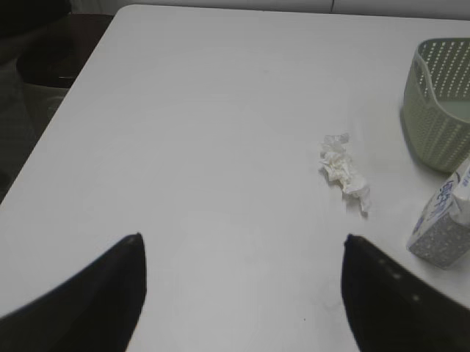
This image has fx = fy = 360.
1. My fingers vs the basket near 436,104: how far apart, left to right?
Approximately 20 centimeters right.
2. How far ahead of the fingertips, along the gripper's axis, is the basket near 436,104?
26 centimeters more.
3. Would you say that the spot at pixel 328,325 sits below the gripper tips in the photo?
Yes.
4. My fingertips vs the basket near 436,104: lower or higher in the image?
The fingertips are lower in the image.
